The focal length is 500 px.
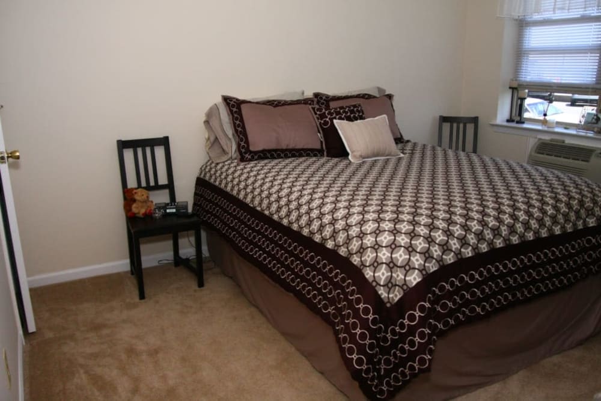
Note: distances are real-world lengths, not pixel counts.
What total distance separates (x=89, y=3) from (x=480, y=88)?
124 inches

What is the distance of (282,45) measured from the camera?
357cm

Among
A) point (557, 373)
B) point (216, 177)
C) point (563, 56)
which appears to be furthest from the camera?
point (563, 56)

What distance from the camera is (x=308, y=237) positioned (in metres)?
2.16

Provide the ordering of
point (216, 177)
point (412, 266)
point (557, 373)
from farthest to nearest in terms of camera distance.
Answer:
1. point (216, 177)
2. point (557, 373)
3. point (412, 266)

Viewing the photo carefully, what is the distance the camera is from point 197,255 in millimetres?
3010

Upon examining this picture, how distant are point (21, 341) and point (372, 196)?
1803 millimetres

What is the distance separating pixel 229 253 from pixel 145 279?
593 millimetres

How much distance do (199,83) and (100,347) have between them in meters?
1.76

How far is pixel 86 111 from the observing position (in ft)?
9.90

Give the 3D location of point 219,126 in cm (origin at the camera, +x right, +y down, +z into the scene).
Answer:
(-52, -48, 322)

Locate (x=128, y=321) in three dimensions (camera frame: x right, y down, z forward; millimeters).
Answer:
(-919, 645, 2674)

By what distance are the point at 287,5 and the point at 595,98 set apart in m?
2.37

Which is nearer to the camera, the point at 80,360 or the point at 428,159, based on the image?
the point at 80,360

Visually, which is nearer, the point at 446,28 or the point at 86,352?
the point at 86,352

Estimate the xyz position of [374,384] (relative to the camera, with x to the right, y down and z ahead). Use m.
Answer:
(0.26, 0.63, 1.73)

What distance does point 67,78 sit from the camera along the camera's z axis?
293 centimetres

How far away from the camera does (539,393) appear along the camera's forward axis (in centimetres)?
203

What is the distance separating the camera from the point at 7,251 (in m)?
2.36

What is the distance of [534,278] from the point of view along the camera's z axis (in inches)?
82.0

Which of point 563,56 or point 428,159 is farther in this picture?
point 563,56

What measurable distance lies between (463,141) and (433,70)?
67 cm

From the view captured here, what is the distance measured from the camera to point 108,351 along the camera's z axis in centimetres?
239
